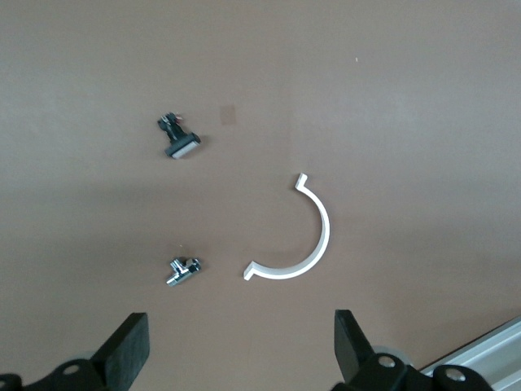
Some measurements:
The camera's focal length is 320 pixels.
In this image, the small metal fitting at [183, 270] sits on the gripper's left.
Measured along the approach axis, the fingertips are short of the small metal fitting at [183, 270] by 337 millimetres.
